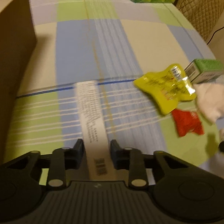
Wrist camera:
| the surface at column 46, row 65 or the surface at column 95, row 165 farther away | The surface at column 46, row 65. |
| lens-to-surface at column 114, row 128 distance | 19.7 centimeters. |
| the surface at column 191, row 135 depth estimate | 22.2 centimeters. |
| the surface at column 101, row 18 z distance from camera | 27.5 centimeters. |
| the surface at column 213, row 116 depth from viewpoint | 22.6 centimeters. |
| lens-to-surface at column 160, row 169 distance | 7.6 centimeters. |
